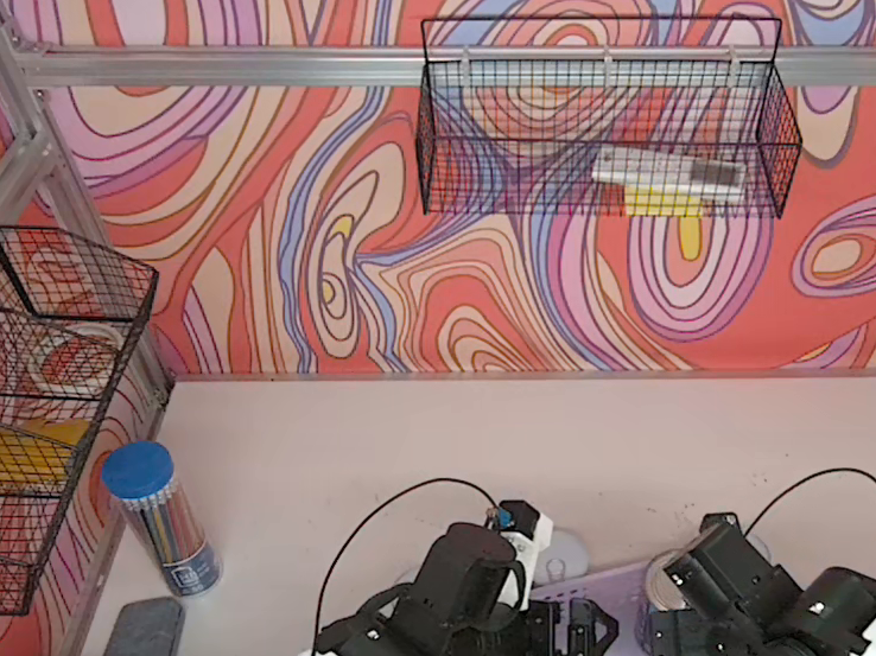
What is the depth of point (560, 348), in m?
1.239
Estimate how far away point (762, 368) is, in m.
1.266
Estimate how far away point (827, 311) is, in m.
1.189
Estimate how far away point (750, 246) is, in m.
1.115
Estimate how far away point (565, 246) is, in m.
1.111
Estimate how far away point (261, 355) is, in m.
1.236
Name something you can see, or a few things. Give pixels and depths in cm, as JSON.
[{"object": "blue lid pencil tube", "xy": [194, 566], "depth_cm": 97.1}]
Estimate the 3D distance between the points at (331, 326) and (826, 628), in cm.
84.1
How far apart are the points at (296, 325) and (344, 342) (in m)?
0.069
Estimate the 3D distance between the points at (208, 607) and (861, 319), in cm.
92.3
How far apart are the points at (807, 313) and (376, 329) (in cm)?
59.3
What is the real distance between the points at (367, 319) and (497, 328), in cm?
17.9
